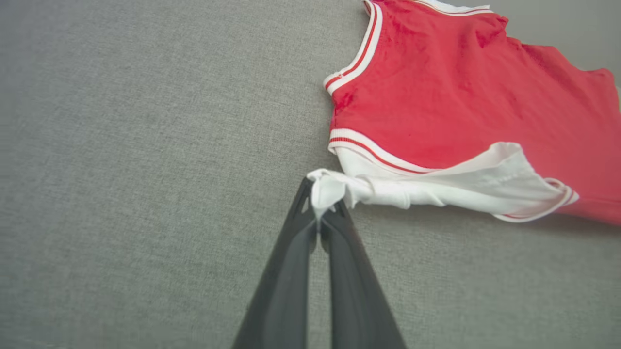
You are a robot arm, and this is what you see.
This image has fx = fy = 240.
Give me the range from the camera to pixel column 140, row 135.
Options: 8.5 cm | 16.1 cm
16.1 cm

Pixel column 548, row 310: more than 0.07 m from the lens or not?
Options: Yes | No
Yes

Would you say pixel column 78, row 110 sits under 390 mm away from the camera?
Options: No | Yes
Yes

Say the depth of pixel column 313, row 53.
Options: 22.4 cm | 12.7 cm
22.4 cm

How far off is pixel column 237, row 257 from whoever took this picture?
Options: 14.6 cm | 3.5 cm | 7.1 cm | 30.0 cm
14.6 cm

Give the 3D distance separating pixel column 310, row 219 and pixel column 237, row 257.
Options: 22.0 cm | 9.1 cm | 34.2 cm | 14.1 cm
9.1 cm

